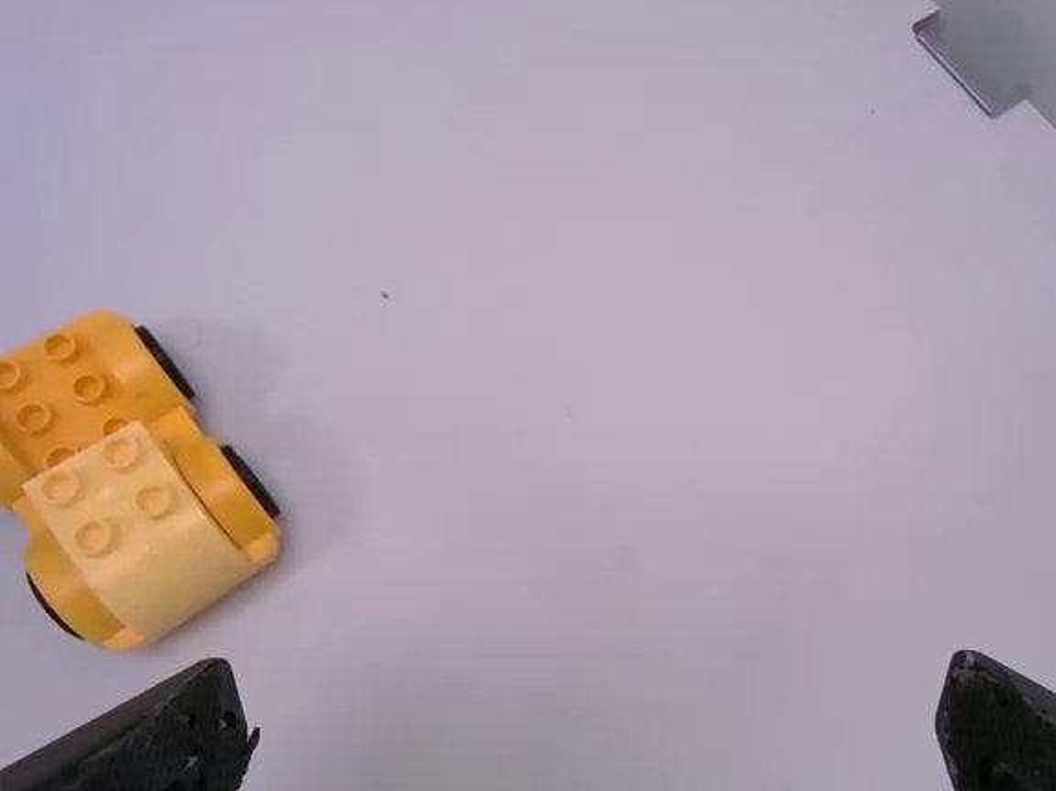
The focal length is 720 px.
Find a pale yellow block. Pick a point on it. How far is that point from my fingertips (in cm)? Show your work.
Where the fingertips would meet: at (593, 696), depth ≈ 9.5 cm
Pale yellow block: at (152, 553), depth ≈ 18.6 cm
Ahead = object depth - fingertip depth = 18.6 - 9.5 = 9.1 cm
Right of the fingertips ≈ -11.4 cm
Down from the fingertips ≈ -0.3 cm
Distance = sqrt(ahead^2 + right^2 + down^2) = sqrt(9.1^2 + (-11.4)^2 + (-0.3)^2) = 14.6 cm
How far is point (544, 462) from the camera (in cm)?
25.3
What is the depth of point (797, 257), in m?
0.304
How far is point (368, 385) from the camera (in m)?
0.248
